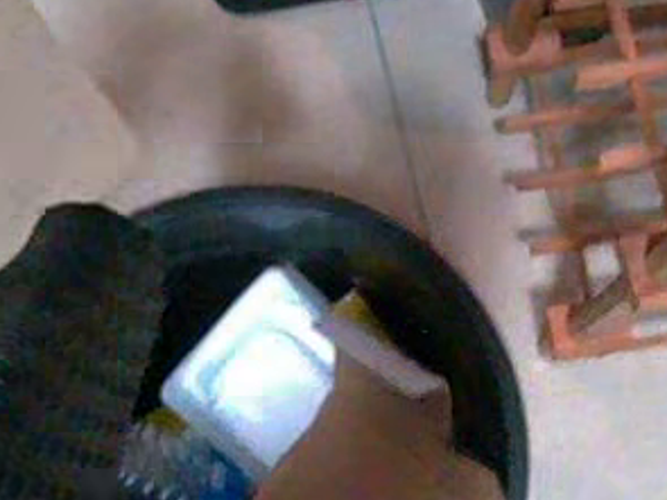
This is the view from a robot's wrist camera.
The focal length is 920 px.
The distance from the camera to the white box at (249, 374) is 20.4 inches.
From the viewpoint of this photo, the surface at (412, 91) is 27.8 inches away.
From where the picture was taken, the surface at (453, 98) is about 27.6 inches away.
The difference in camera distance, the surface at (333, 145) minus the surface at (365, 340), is 9.5 inches.
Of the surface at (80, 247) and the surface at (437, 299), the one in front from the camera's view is the surface at (80, 247).
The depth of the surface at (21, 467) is 2.8 inches.
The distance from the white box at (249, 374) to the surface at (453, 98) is 11.7 inches.
